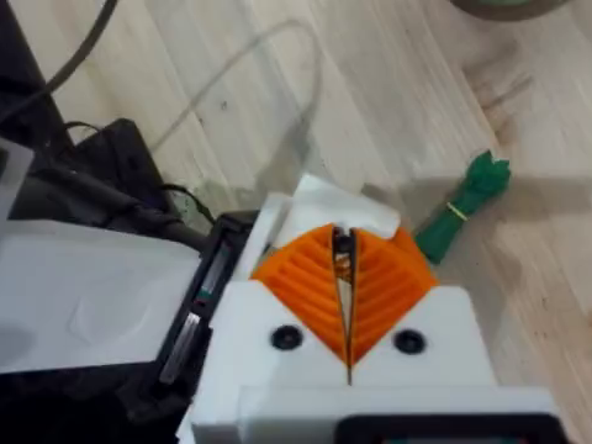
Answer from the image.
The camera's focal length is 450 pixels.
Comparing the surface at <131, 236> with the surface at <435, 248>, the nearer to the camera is the surface at <131, 236>.
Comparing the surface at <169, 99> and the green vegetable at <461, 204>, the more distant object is the surface at <169, 99>.
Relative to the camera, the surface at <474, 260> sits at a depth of 36.7 centimeters.
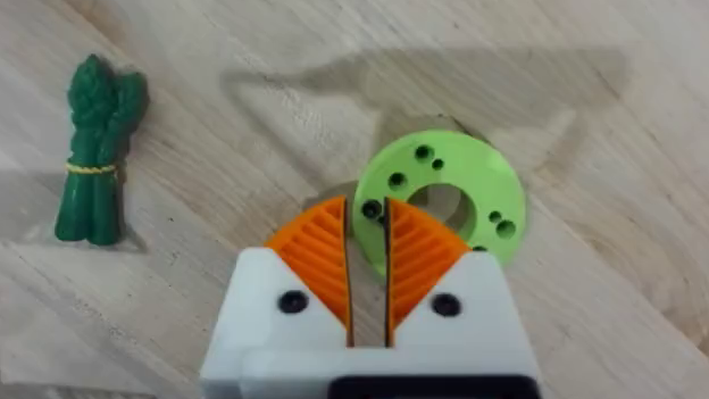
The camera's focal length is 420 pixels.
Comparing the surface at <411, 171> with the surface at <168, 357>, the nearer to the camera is the surface at <411, 171>.
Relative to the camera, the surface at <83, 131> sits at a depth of 20.8 centimeters.
